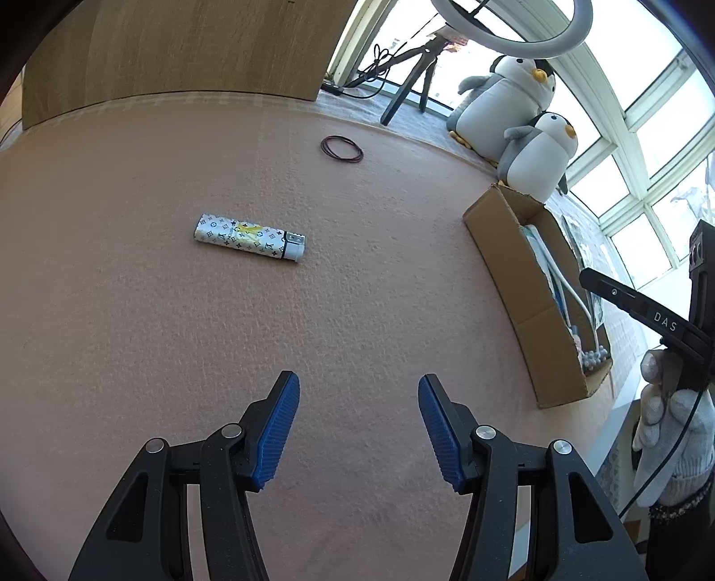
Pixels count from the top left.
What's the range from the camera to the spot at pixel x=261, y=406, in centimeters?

8.7 centimeters

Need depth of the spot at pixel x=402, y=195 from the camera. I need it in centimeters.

28.6 centimeters

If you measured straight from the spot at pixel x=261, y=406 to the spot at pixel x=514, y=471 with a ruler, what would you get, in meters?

0.082 meters

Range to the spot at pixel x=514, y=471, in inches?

2.1 inches

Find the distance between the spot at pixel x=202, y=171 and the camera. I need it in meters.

0.196 meters

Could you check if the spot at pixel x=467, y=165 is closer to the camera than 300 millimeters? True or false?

false

